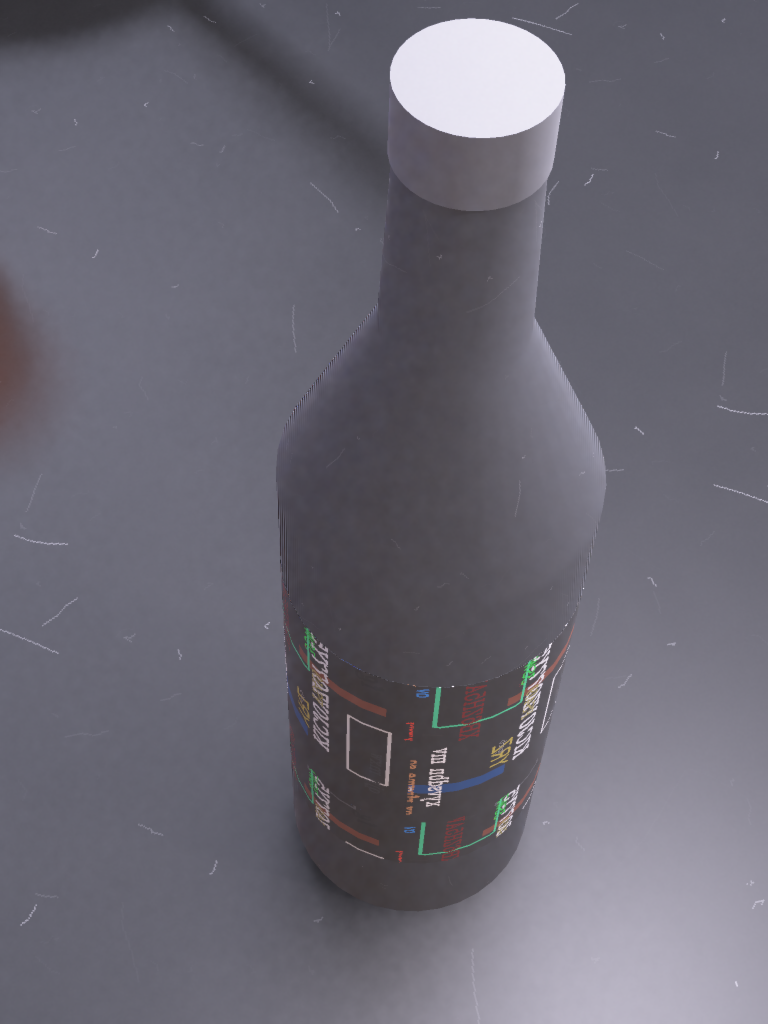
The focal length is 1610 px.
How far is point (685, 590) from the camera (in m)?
0.572
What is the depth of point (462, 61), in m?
0.277
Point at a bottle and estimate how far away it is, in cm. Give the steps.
Location: (438, 497)
Endpoints: (276, 473), (603, 456)
Apparent size = √((603 - 276)² + (473 - 456)²) = 327 px
Physical size ≈ 7.4 cm
Distance from the camera = focal length · physical size / apparent size = 1610 · 7.4 / 327 = 36.4 cm
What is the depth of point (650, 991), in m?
0.492
